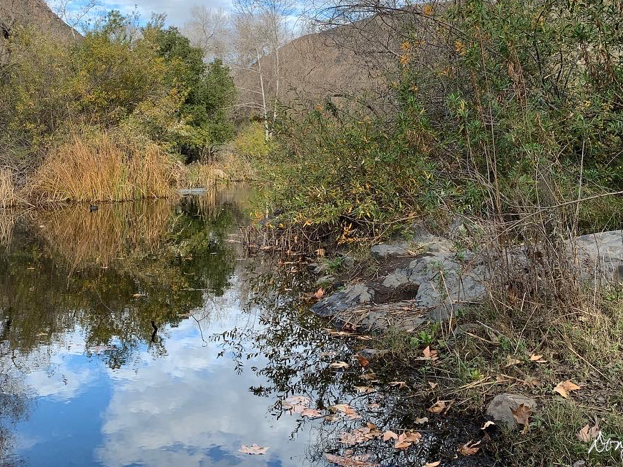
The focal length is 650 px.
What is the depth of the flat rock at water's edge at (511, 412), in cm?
381.4
